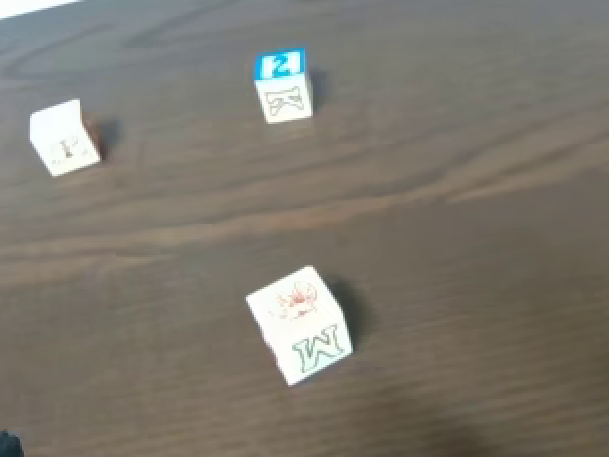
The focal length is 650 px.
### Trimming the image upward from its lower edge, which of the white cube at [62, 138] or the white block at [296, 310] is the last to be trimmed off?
the white cube

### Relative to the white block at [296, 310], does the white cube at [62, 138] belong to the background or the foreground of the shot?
the background

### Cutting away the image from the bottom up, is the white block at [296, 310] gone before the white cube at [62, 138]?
yes

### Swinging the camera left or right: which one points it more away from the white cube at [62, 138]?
right

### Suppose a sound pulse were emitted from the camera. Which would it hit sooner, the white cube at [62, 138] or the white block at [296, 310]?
the white block

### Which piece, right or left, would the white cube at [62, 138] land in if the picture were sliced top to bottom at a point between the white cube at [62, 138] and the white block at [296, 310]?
left

